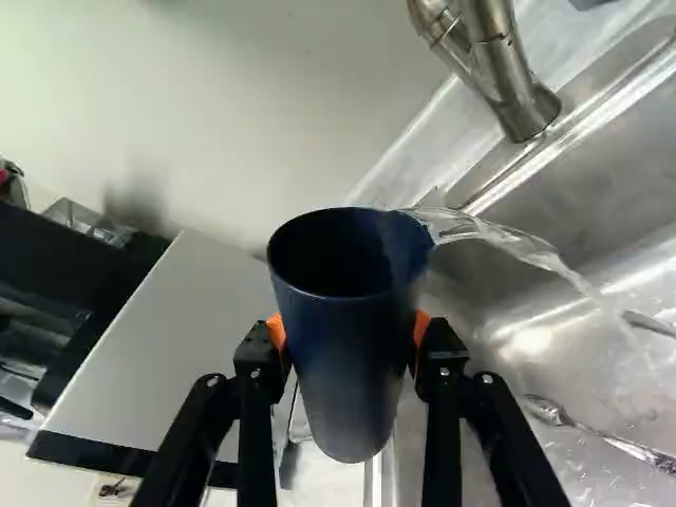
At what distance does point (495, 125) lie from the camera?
0.35m

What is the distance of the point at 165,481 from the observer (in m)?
0.08

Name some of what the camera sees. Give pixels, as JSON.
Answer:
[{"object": "dark blue cup", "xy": [344, 350]}]

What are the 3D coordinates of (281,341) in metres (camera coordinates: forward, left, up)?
(0.133, 0.035, -0.042)

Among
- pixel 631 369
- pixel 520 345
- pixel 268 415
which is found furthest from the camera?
pixel 520 345

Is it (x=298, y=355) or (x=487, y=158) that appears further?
(x=487, y=158)

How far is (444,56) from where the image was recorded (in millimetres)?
241

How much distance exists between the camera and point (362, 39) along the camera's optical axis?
0.32m

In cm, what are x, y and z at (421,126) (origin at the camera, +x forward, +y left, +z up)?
(36.9, -11.0, 19.9)

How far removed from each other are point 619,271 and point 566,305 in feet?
0.24

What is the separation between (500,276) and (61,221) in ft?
2.48

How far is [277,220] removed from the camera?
1.806ft

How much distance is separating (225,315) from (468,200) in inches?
16.68

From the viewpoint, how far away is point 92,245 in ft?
1.35

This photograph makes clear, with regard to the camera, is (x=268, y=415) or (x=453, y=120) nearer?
(x=268, y=415)

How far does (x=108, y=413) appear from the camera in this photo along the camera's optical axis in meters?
0.30

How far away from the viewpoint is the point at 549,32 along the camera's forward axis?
27.8 centimetres

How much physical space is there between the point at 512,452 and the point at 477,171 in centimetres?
33.0
